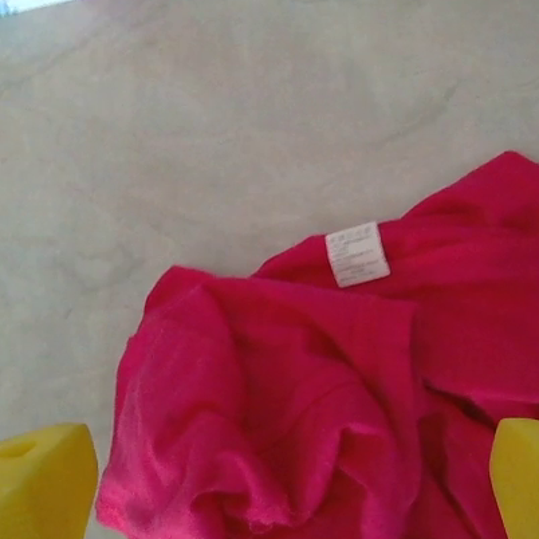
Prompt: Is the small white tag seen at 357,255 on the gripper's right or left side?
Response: right

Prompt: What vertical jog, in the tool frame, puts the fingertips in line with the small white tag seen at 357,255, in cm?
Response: down 5.8

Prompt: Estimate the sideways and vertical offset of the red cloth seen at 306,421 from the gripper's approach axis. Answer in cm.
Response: right 0.8, down 10.4

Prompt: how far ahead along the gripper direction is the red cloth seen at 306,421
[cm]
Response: 11.3

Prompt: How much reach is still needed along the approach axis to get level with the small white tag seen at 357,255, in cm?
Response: 19.0

